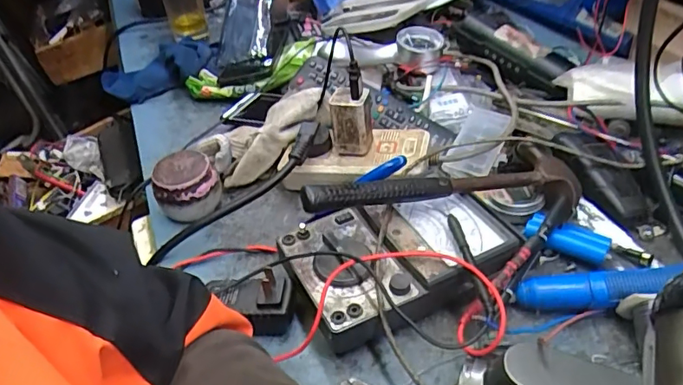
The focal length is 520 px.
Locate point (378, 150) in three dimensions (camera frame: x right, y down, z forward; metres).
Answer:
(0.037, -0.042, 0.518)

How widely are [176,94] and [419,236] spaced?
458 mm

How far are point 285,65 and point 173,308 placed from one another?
0.439 m

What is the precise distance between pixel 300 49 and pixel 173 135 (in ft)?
0.652

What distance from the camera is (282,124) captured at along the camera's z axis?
537 millimetres

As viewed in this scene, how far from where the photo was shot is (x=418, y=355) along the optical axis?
381mm

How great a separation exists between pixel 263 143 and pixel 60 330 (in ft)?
1.165

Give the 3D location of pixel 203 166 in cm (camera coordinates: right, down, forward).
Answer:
(-13.4, -2.5, 50.0)

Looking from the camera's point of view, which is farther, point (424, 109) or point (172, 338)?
point (424, 109)

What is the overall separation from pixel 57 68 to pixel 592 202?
124.4cm

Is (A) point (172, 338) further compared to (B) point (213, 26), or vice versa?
(B) point (213, 26)

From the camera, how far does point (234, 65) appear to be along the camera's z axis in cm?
72.1

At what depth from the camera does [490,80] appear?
2.138 feet

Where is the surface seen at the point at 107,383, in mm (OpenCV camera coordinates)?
(-102, 83, 224)

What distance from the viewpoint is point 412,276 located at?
390mm

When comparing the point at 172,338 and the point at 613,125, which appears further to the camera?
the point at 613,125

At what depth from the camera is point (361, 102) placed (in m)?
0.473

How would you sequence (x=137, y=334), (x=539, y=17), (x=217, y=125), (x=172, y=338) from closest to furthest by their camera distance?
(x=137, y=334) < (x=172, y=338) < (x=217, y=125) < (x=539, y=17)

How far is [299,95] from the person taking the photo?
0.561 metres

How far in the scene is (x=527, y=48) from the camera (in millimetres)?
615

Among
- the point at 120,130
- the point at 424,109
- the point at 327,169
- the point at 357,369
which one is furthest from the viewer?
the point at 120,130

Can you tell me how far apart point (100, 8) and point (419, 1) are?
0.900 m

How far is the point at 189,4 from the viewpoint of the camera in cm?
83.6
